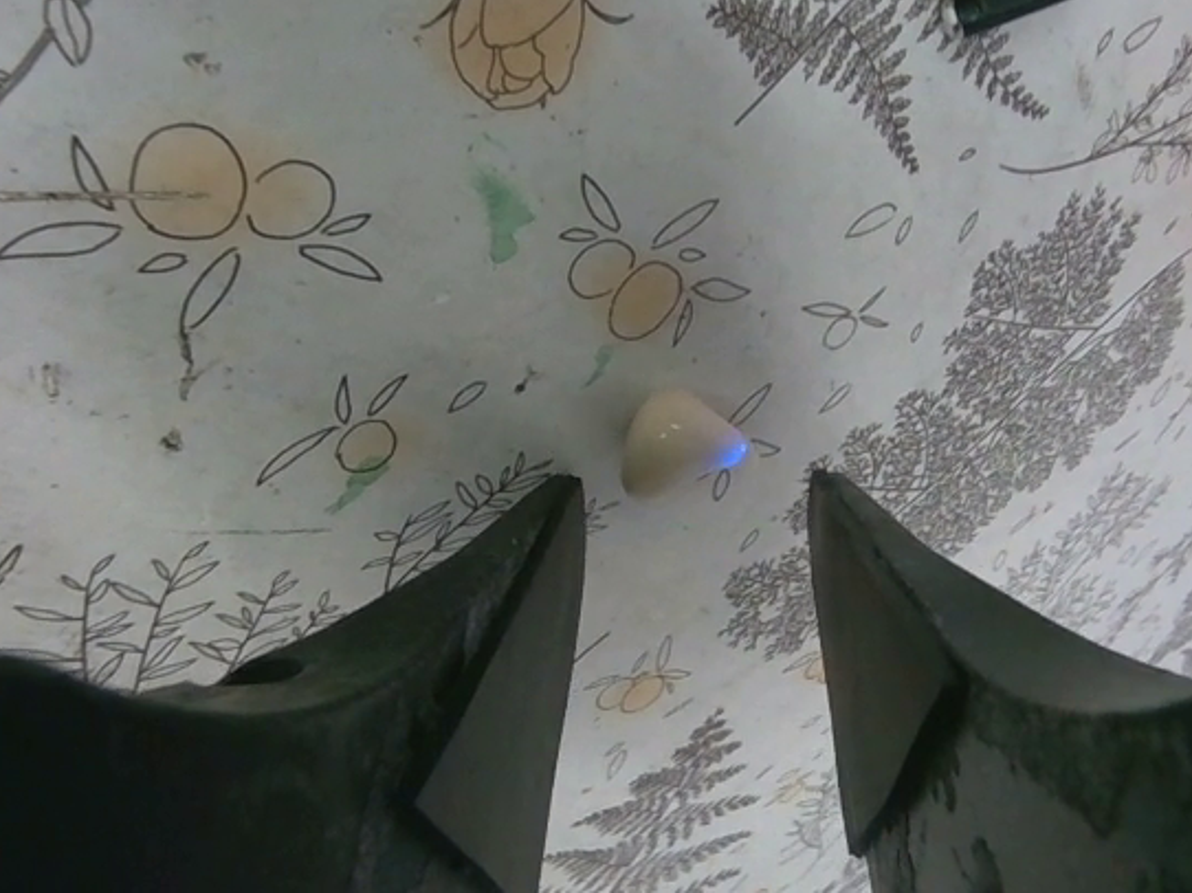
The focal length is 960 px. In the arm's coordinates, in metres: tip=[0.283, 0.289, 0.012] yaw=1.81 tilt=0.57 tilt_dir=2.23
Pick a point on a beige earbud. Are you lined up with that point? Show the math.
Beige earbud: at (685, 443)
Spot straight below the gripper: (674, 470)
Offset right in the picture ≈ 0.002 m
Offset up in the picture ≈ 0.005 m
Picture right, in the arm's axes = (cos(yaw), sin(yaw)) = (cos(1.81), sin(1.81)) = (-0.237, 0.972)
Picture up, in the arm's axes = (-sin(yaw), cos(yaw)) = (-0.972, -0.237)
Move = offset right × picture right + offset up × picture up = 0.002 × (-0.237, 0.972) + 0.005 × (-0.972, -0.237) = (-0.005, 0.001) m
New position = tip + move = (0.283, 0.289) + (-0.005, 0.001) = (0.278, 0.290) m
Distance to move = √((-0.005)² + 0.001²) = 0.005 m
Lined up (within 0.02 m)? 0.005 < 0.02, so yes
